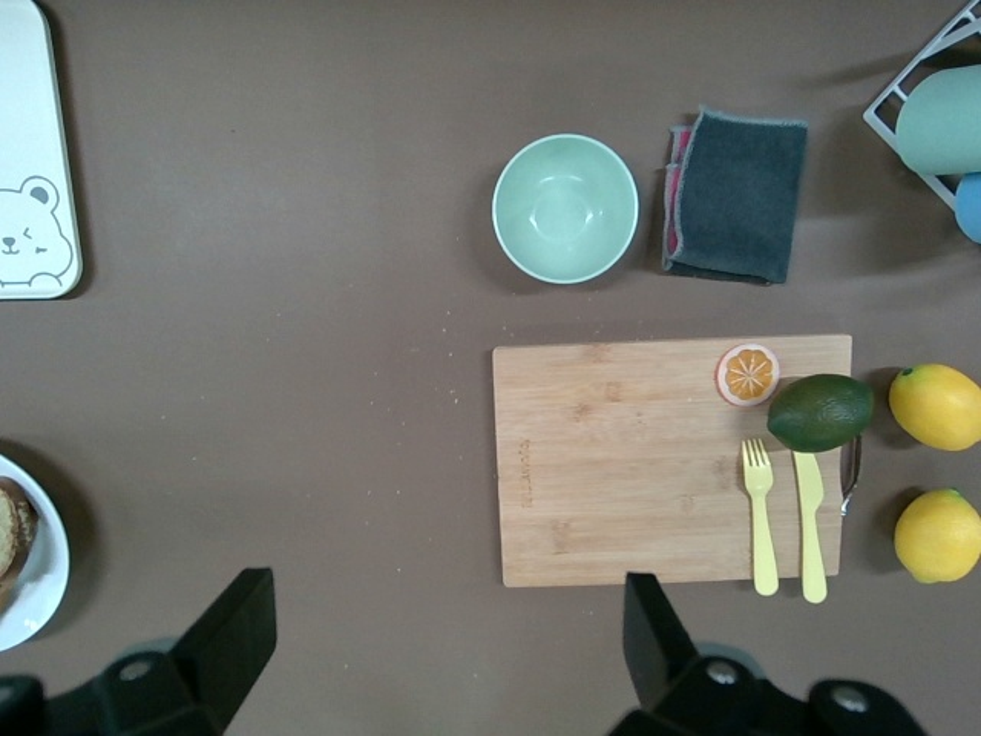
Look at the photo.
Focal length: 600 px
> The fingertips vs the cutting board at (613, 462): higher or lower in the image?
lower
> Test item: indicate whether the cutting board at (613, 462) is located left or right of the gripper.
right
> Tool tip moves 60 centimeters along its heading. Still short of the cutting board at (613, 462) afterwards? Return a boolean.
false
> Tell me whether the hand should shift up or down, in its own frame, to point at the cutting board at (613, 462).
down
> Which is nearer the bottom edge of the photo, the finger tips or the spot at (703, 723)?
the spot at (703, 723)
